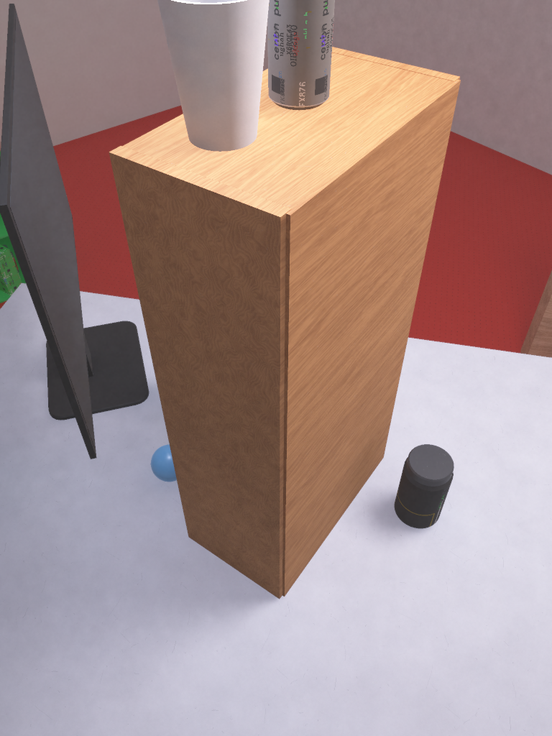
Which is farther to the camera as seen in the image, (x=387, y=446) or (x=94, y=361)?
(x=94, y=361)

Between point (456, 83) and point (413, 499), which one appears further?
point (413, 499)

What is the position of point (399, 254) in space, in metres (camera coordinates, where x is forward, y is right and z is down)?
(0.632, 0.126, -0.116)

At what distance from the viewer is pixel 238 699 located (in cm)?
74.1

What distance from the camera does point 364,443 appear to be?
2.764ft

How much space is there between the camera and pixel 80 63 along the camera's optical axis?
3460 mm

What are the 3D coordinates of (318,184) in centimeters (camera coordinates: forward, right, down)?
(43.9, 3.0, -13.0)

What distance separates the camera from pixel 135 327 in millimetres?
1193

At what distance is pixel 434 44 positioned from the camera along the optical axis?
3.563 metres

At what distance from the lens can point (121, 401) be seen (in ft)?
3.479

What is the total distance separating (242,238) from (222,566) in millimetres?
559

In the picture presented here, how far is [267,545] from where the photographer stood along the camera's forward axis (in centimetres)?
74.5

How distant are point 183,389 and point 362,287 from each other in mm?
207

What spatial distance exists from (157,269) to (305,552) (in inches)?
18.33

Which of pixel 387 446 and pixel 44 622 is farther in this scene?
pixel 387 446

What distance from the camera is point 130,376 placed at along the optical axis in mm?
1101

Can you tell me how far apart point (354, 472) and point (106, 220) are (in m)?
2.553
